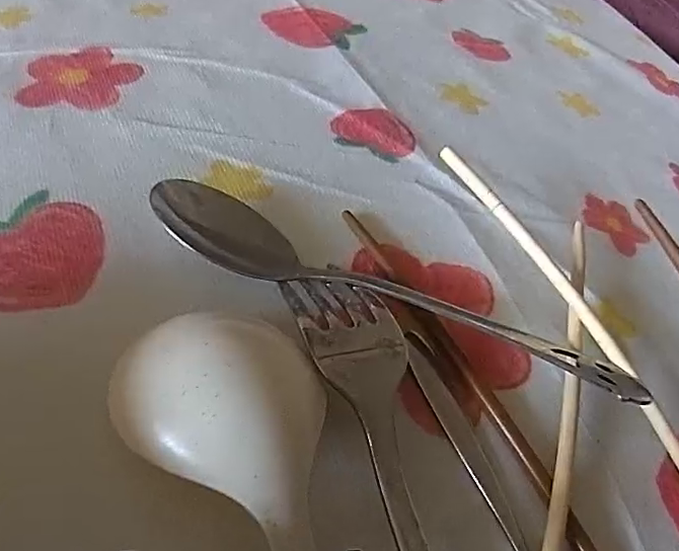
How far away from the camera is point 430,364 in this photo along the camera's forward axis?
18.5 cm

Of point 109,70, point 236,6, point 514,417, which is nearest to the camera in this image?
point 514,417

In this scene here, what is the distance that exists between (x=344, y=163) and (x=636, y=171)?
0.164 meters

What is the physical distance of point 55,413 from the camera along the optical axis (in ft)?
0.488

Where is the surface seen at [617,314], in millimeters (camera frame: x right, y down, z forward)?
(106, 10, 222)

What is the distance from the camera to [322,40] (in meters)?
0.307

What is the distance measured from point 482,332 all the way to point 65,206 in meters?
0.145

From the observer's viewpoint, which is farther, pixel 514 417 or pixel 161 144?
pixel 161 144

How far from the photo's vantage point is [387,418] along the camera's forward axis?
0.156m

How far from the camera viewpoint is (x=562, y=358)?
185mm

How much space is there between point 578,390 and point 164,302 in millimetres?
129

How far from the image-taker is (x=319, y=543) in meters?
0.142

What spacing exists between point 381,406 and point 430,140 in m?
0.144

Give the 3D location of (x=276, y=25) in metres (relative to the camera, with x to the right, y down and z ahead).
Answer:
(-0.028, -0.132, 0.309)

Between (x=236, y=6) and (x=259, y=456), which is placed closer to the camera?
(x=259, y=456)

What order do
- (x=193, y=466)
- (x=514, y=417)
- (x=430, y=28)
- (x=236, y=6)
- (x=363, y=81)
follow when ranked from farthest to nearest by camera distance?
1. (x=430, y=28)
2. (x=236, y=6)
3. (x=363, y=81)
4. (x=514, y=417)
5. (x=193, y=466)

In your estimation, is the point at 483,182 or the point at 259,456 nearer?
the point at 259,456

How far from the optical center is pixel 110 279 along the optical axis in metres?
0.181

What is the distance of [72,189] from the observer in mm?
204

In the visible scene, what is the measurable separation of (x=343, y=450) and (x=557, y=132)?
215 mm

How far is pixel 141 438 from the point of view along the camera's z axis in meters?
0.136

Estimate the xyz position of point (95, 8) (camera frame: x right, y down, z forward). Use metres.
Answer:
(-0.122, -0.151, 0.298)

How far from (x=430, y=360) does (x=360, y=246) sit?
0.155 ft
